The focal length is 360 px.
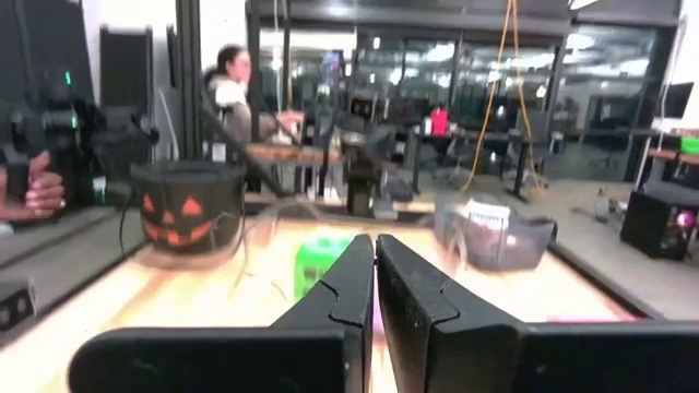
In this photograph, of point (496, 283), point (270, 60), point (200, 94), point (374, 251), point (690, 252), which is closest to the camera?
point (374, 251)

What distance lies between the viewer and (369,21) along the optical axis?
12.694ft

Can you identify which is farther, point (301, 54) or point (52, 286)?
point (301, 54)

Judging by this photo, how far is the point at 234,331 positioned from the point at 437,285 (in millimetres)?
47

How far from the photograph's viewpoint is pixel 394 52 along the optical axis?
395.9 centimetres

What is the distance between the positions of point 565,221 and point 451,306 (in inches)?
155.83

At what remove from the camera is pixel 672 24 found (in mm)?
4052

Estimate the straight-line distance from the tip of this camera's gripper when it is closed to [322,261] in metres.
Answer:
0.319

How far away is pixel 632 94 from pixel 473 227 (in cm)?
524.2

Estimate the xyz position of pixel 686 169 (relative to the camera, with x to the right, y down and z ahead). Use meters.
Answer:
(2.722, -0.182, 2.818)

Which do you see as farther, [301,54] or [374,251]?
[301,54]

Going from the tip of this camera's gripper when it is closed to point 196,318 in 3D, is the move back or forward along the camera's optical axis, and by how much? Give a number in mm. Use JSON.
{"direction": "forward", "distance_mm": 310}

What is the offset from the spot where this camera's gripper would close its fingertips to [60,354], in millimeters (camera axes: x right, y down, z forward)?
(-304, 147, 249)

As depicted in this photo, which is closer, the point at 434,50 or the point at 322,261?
the point at 322,261

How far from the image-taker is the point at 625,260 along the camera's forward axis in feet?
8.507

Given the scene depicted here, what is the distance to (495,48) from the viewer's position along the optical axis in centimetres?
399.3

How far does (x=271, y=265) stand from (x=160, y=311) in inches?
6.86

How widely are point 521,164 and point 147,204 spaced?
4276mm

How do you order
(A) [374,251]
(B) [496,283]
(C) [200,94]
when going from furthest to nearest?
(C) [200,94] → (B) [496,283] → (A) [374,251]

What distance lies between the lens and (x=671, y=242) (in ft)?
8.568

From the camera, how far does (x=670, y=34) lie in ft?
13.736

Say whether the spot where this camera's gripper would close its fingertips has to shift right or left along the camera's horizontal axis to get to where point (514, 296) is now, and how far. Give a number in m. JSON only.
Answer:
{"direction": "right", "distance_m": 0.231}

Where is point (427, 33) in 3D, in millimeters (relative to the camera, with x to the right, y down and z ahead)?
(898, -1795, 3979)

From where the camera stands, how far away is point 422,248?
656mm

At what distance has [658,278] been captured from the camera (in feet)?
7.656

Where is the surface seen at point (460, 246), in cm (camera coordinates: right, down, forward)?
(19.4, 9.2, 61.1)

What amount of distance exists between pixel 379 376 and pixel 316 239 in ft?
0.590
